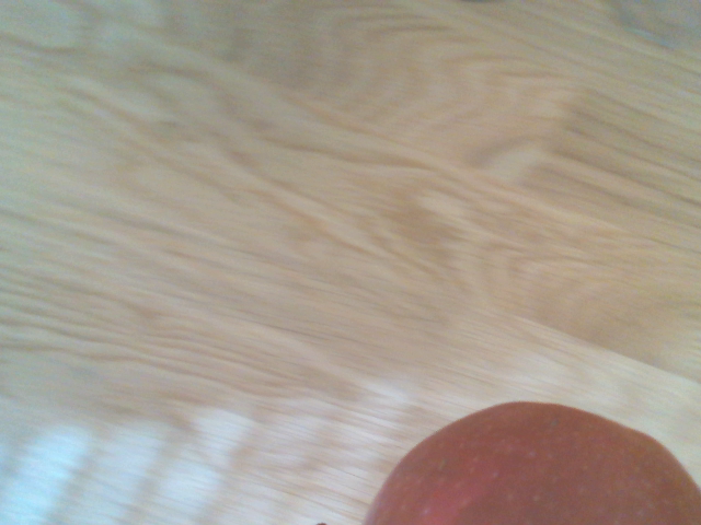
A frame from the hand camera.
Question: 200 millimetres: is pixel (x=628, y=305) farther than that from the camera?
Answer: yes

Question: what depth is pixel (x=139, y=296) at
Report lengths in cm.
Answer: 28.7 centimetres

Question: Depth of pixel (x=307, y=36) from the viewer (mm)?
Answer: 282 millimetres

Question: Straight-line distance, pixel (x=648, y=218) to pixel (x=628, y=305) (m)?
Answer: 0.039 metres

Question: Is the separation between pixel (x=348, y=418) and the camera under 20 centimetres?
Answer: no

